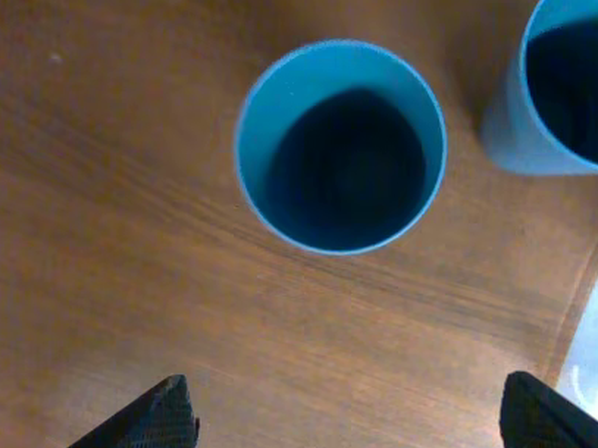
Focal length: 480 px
### How far do the fingertips need to slide left or right to match up with the blue cup at [340, 127], in centimetres? Leave out the unit. Positive means left.
+0.8

### What's the approach-axis offset to the blue cup at [340, 127] from the fingertips, in centimetres? Leave out the unit.
26.2

